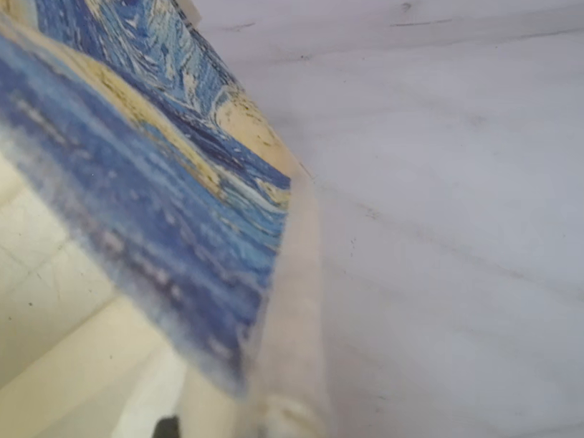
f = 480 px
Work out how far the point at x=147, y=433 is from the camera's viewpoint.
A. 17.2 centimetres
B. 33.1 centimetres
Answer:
A
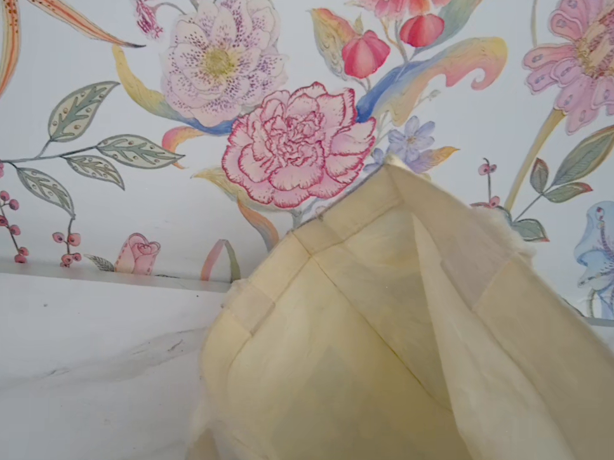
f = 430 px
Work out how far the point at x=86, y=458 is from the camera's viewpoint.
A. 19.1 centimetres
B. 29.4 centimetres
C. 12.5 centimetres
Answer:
B
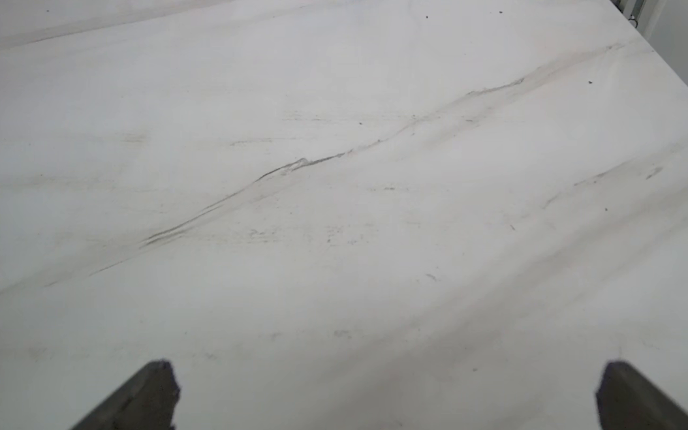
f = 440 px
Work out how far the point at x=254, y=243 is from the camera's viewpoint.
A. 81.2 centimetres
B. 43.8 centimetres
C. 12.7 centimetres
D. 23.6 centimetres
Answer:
D
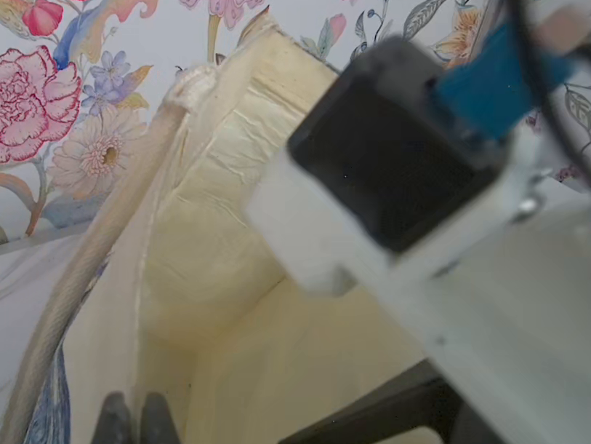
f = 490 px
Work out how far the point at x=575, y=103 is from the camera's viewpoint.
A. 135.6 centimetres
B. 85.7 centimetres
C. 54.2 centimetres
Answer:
B
